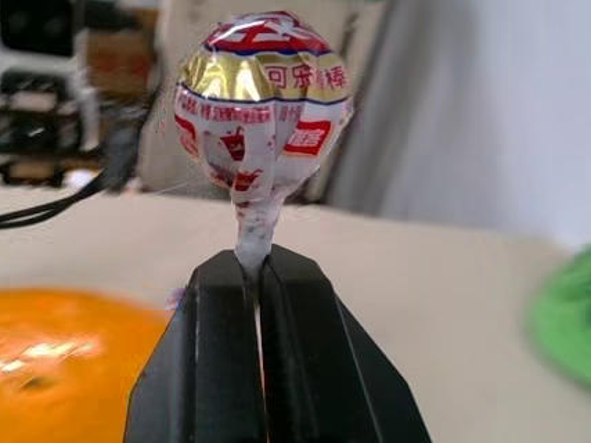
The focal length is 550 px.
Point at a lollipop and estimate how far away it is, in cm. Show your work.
Location: (262, 97)
Edge pixels: (175, 87), (316, 171)
Apparent size = √((316 - 175)² + (171 - 87)²) = 164 px
Real size ≈ 2.8 cm
Distance from the camera = focal length · real size / apparent size = 550 · 2.8 / 164 = 9.4 cm
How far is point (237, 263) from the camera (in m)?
0.09
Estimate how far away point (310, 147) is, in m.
0.09
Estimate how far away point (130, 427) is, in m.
0.06
